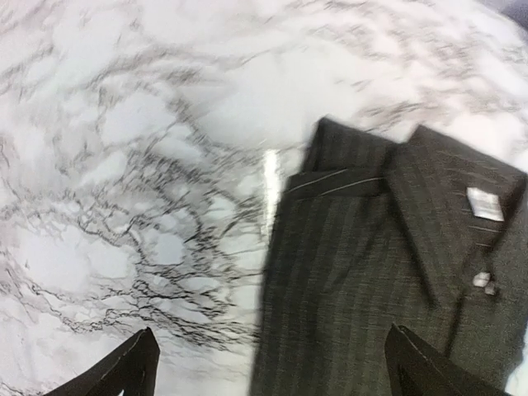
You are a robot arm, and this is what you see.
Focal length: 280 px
How far in front of the end effector tip, along its axis, is the black pinstriped shirt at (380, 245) in metres? Roughly is fine.
0.08
Does the white button at (483, 278) lie closer than 0.095 m to the tips of the claw? (yes/no)
no
Is the black pinstriped shirt on the gripper's line, within 0.03 m? (yes/no)
no
